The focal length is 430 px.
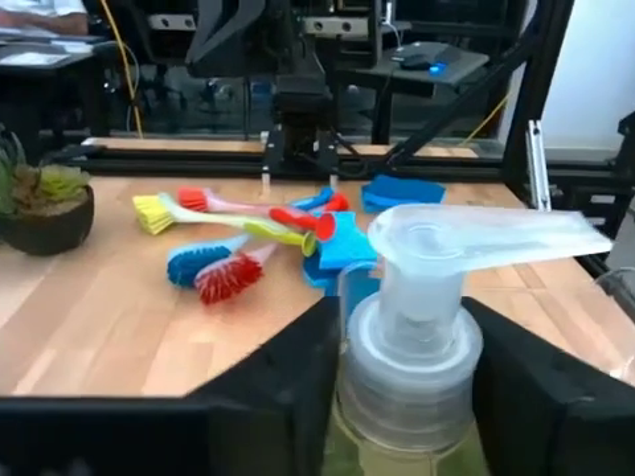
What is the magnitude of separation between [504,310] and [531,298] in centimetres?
4.4

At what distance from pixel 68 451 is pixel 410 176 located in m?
0.733

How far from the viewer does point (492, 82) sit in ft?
2.162

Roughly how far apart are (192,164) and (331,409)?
27.29 inches

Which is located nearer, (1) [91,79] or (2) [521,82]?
(2) [521,82]

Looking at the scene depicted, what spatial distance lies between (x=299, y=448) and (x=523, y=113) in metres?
0.743

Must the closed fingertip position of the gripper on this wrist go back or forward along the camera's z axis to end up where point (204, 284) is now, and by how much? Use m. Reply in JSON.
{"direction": "forward", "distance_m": 0.321}

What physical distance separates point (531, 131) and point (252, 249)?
500 mm

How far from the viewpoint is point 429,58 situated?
1.524 m

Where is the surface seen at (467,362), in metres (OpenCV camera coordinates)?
(0.030, 0.025, 0.083)

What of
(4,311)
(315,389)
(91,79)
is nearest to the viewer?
(315,389)

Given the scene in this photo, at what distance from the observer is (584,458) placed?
5.3 cm

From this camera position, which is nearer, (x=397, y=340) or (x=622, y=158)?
(x=397, y=340)

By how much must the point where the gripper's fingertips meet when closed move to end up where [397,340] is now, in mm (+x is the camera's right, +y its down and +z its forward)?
(-5, 0, -25)

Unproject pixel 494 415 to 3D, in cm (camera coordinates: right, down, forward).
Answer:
(3.4, 3.5, 7.9)

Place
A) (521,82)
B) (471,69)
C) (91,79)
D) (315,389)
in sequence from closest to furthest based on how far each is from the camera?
(315,389) → (521,82) → (471,69) → (91,79)

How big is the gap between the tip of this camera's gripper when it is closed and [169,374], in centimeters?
31.0

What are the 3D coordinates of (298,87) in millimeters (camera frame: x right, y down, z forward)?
(-27, -222, 643)

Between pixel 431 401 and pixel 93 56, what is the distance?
2560mm

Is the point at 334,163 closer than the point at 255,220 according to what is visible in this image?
No

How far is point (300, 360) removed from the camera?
0.237ft

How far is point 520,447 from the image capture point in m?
0.070

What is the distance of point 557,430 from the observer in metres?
0.059

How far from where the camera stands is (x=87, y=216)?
52.5cm

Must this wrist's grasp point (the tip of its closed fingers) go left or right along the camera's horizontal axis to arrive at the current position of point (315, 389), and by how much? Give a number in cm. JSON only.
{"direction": "left", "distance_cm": 2.1}

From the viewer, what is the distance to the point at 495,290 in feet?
1.537

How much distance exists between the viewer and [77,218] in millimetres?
508
